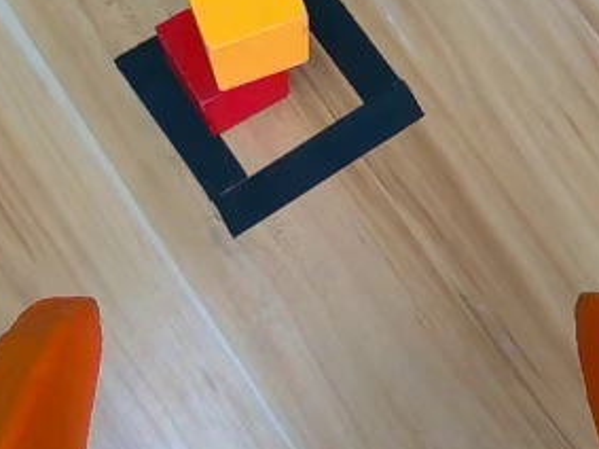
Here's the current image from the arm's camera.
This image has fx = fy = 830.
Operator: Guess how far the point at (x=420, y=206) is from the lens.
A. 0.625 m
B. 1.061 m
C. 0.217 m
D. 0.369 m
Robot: D
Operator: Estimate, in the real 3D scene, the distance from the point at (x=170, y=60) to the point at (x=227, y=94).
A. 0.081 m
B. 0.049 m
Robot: B
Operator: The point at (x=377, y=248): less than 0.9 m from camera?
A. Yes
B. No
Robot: A
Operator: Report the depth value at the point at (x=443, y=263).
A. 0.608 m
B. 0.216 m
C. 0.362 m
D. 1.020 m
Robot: C
